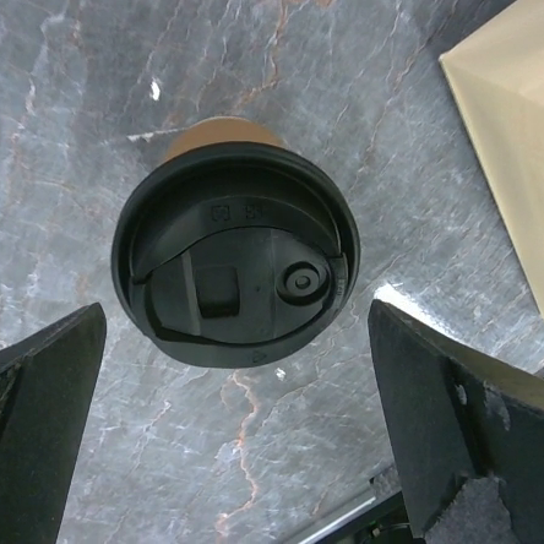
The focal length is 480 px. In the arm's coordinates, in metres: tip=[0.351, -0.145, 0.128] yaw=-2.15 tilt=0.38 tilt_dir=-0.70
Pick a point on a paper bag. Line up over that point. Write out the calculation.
Paper bag: pixel (537, 79)
Where the gripper would land: (234, 288)
Gap right in the image ≈ 0.104 m
Gap up in the image ≈ 0.062 m
Image right, in the arm's axes = (cos(yaw), sin(yaw)) = (cos(-2.15), sin(-2.15)) = (-0.547, -0.837)
Image up, in the arm's axes = (-sin(yaw), cos(yaw)) = (0.837, -0.547)
Move = gap right × image right + gap up × image up = 0.104 × (-0.547, -0.837) + 0.062 × (0.837, -0.547) = (-0.005, -0.121) m
New position = tip + move = (0.351, -0.145) + (-0.005, -0.121) = (0.346, -0.266) m
Length of the move = √((-0.005)² + (-0.121)²) = 0.121 m
Lined up before the move (within 0.02 m)? 0.121 ≥ 0.02, so no
